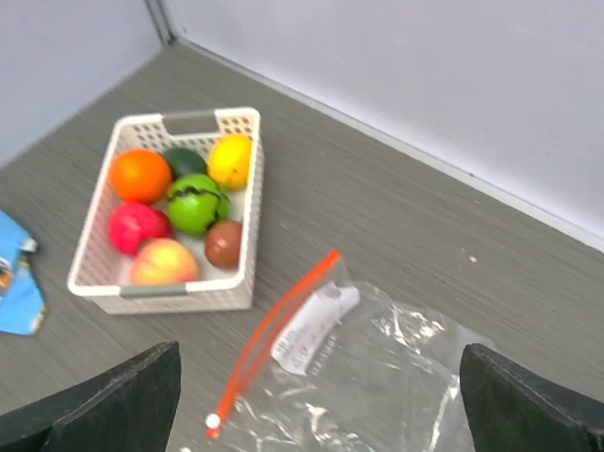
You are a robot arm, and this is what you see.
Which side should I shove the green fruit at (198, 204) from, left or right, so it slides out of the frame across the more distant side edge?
left
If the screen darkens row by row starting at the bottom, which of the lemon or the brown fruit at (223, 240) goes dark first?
the brown fruit
